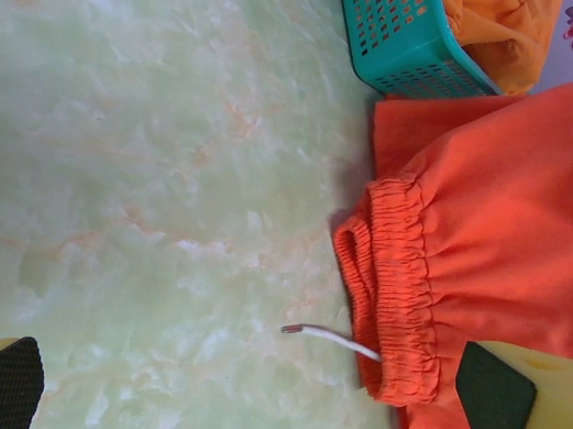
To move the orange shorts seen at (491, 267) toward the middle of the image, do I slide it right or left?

left

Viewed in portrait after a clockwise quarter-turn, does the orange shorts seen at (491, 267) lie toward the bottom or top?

bottom

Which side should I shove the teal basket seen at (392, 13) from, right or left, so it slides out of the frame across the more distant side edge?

right

